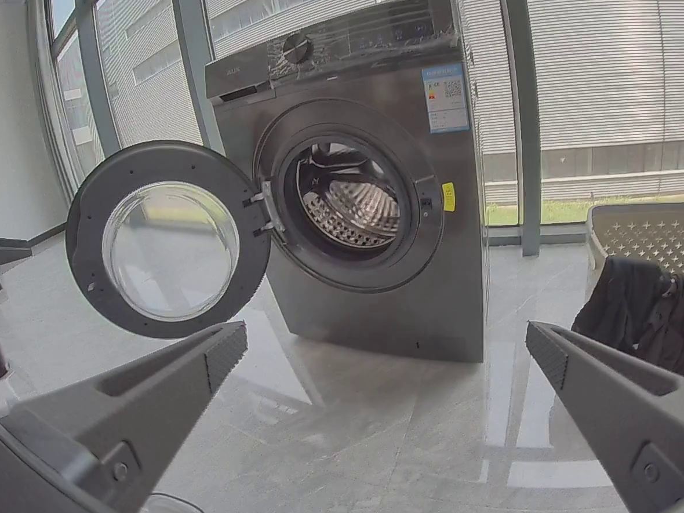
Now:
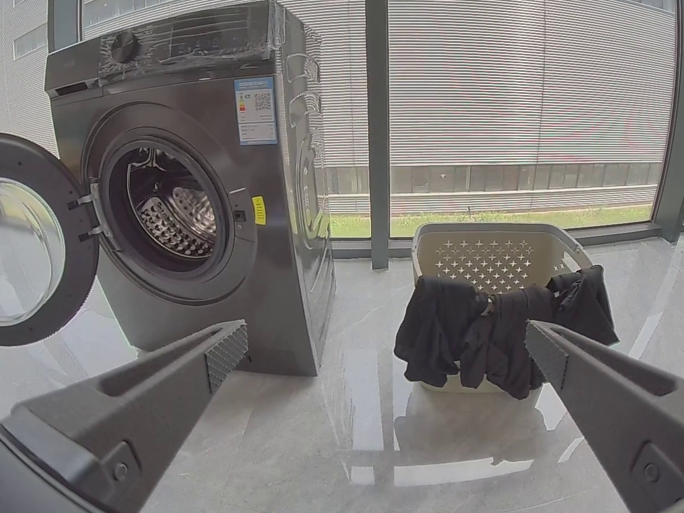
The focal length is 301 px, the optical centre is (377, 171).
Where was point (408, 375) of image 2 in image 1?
hidden
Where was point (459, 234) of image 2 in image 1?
[628, 215]
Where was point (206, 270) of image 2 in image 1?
[385, 259]
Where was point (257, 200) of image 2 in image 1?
[446, 187]
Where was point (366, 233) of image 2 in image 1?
[513, 220]
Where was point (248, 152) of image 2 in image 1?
[438, 140]
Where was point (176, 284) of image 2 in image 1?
[350, 274]
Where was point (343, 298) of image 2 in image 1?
[497, 286]
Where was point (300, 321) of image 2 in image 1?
[477, 307]
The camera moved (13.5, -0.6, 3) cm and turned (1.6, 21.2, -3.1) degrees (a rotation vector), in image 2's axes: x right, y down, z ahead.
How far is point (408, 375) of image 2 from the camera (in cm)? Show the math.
In image 1: hidden, so can't triangulate
Depth by eye ≈ 52.5 cm
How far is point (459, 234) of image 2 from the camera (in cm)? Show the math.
In image 1: (628, 215)
Lens distortion: too large to triangulate
Depth by eye ≈ 74.8 cm
